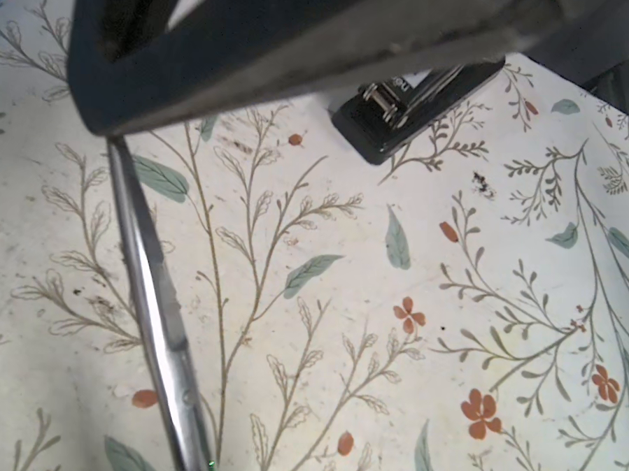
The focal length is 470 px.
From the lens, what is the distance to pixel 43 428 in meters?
0.122

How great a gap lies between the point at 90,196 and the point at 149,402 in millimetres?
75

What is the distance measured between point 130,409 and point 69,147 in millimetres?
97

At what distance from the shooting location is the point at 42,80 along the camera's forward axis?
183mm

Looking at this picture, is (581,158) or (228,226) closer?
(228,226)

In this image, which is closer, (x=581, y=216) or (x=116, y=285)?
(x=116, y=285)

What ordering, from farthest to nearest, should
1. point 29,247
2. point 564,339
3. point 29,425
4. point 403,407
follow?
point 564,339
point 403,407
point 29,247
point 29,425

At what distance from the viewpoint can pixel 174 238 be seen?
17.3 cm

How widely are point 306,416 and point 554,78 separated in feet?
0.978

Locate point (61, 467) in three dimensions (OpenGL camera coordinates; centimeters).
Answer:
(-7.3, -6.2, -11.9)

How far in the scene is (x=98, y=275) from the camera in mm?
152

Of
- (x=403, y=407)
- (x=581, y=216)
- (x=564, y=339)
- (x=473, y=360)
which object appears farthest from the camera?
(x=581, y=216)

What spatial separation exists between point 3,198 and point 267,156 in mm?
107

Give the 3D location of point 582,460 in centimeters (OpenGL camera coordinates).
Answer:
(11.0, -8.9, -20.4)

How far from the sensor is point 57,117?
0.177 metres

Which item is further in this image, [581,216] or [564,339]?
[581,216]

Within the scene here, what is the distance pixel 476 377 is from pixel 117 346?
0.145 meters

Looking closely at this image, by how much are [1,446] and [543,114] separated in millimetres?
335

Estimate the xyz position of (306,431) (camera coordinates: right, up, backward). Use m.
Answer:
(-0.003, -0.064, -0.157)

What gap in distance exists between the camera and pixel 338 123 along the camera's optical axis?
241 mm

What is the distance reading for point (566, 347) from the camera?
9.21 inches

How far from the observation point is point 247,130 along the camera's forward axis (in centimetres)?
21.6

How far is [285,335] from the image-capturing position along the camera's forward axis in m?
0.173
